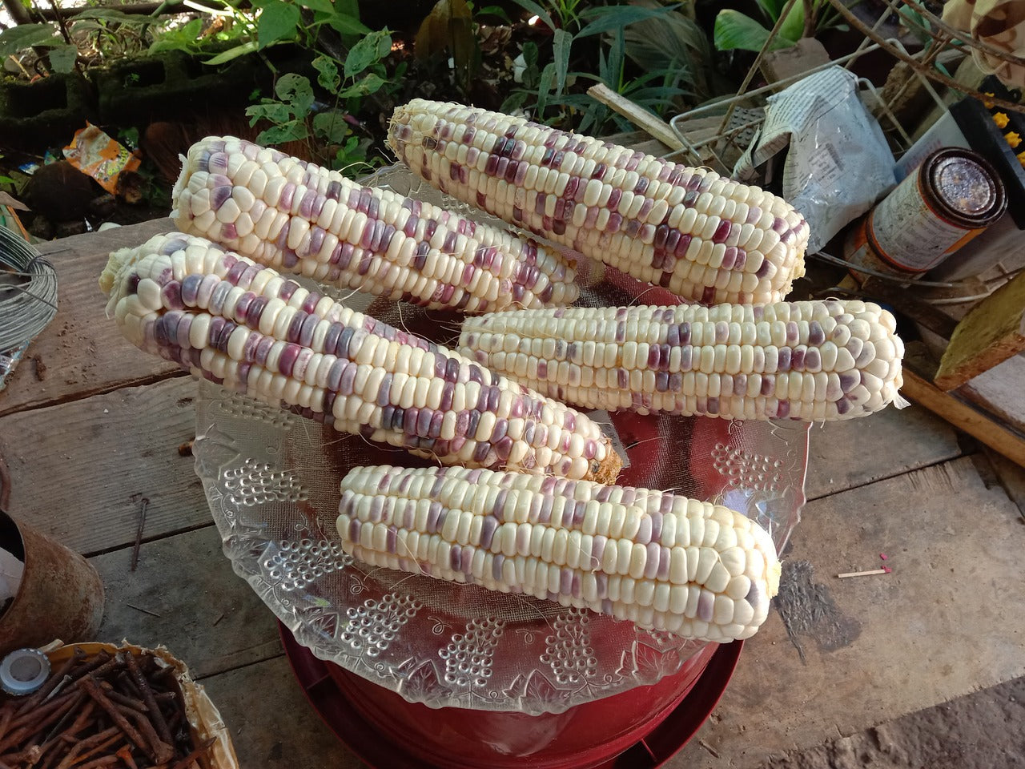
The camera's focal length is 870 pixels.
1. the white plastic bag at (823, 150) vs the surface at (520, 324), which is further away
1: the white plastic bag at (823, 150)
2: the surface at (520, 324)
1
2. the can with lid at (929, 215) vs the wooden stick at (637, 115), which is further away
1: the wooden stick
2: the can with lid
1
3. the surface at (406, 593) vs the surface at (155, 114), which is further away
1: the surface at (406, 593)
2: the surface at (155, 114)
2
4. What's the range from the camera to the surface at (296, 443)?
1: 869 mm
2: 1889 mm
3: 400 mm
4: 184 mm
3
